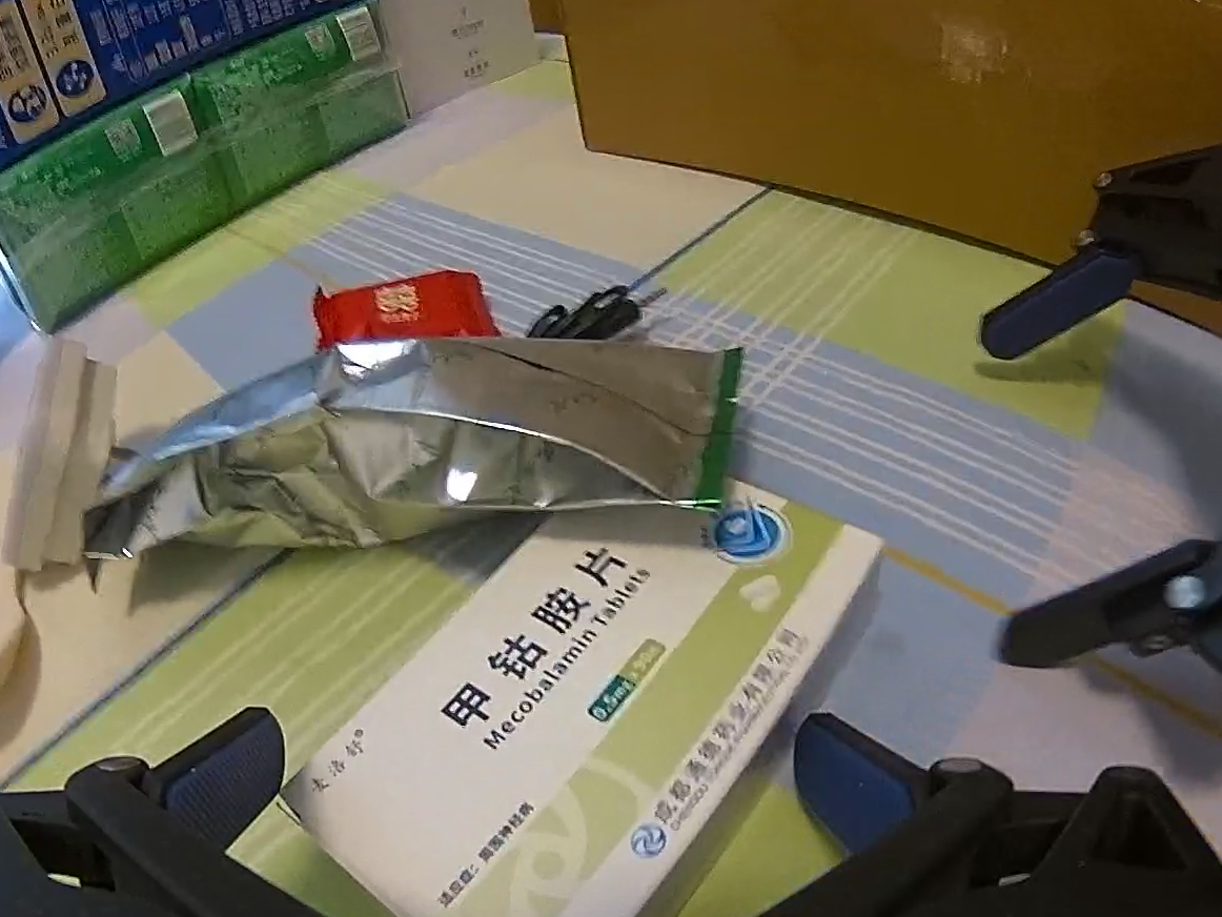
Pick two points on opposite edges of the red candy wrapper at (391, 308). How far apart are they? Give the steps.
Actual size ≈ 6.2 cm
Edge pixels: (312, 315), (487, 301)
Size in pixels = sqrt((487 - 312)^2 + (315 - 301)^2) = 176 px
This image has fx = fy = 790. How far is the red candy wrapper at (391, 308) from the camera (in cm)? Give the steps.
Distance from the camera = focal length * actual size / size in pixels = 790 * 6.2 / 176 = 27.8 cm
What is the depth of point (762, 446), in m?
0.219
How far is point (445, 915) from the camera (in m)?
0.118
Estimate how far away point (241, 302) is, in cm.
33.3
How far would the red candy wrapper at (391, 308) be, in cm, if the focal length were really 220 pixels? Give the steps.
Distance from the camera = focal length * actual size / size in pixels = 220 * 6.2 / 176 = 7.8 cm
